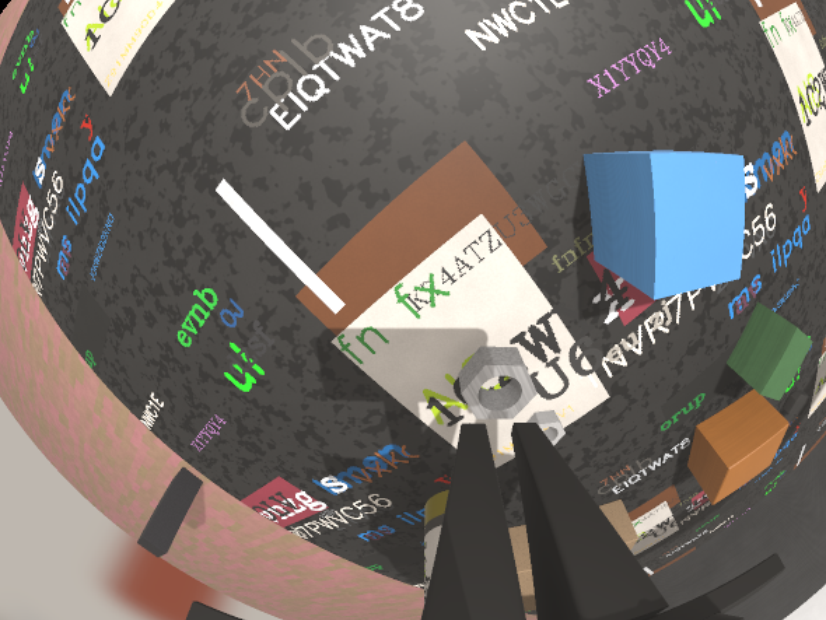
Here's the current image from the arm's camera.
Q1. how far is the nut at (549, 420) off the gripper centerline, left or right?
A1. 31 millimetres right.

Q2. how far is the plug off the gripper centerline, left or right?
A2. 275 millimetres right.

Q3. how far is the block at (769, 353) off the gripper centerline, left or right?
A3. 152 millimetres right.

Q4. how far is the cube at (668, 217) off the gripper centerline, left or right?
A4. 40 millimetres right.

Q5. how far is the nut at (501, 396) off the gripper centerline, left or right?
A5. 8 millimetres right.

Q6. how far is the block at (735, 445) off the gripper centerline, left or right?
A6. 158 millimetres right.

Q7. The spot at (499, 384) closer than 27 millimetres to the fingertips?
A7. No.

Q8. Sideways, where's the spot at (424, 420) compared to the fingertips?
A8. 24 millimetres left.

